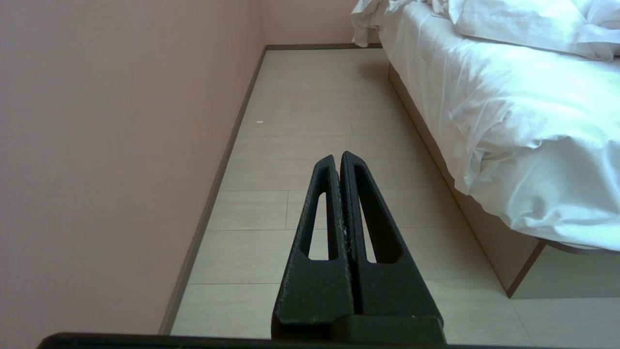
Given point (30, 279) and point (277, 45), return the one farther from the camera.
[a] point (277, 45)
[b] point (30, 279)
a

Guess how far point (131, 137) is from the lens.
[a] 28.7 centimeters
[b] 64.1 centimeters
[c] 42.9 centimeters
b

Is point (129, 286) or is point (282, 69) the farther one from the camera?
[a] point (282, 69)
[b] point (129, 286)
a

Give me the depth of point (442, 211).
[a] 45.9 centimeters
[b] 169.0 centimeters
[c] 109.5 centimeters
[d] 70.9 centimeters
c

